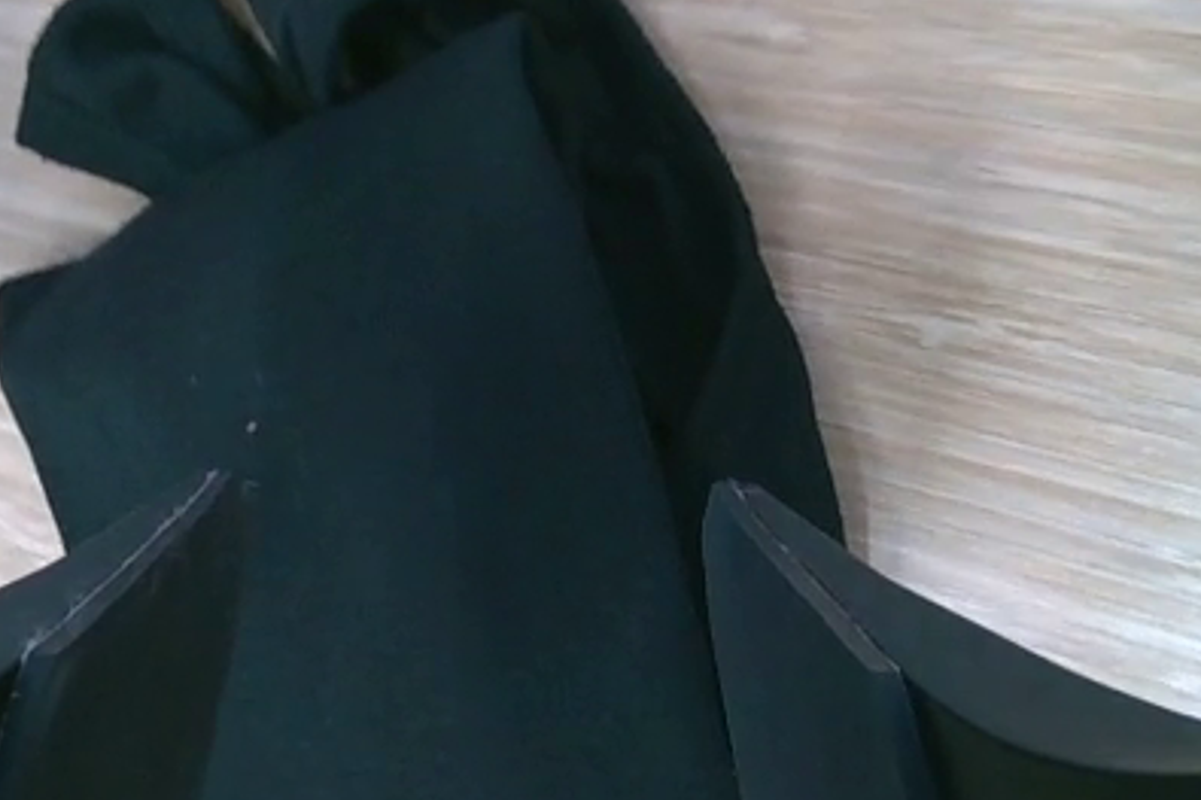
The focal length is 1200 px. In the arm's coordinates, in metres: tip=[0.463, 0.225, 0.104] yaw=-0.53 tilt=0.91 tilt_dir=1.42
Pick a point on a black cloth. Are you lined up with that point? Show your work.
Black cloth: pixel (439, 287)
Spot straight below the gripper: (614, 454)
Offset right in the image ≈ -0.031 m
Offset up in the image ≈ 0.028 m
Image right, in the arm's axes = (cos(yaw), sin(yaw)) = (cos(-0.53), sin(-0.53)) = (0.863, -0.506)
Image up, in the arm's axes = (-sin(yaw), cos(yaw)) = (0.506, 0.863)
Move = offset right × image right + offset up × image up = -0.031 × (0.863, -0.506) + 0.028 × (0.506, 0.863) = (-0.013, 0.040) m
Goal = tip + move = (0.463, 0.225) + (-0.013, 0.040) = (0.450, 0.265) m
Distance to move = √((-0.013)² + 0.040²) = 0.042 m
Lined up (within 0.02 m)? 0.042 ≥ 0.02, so no
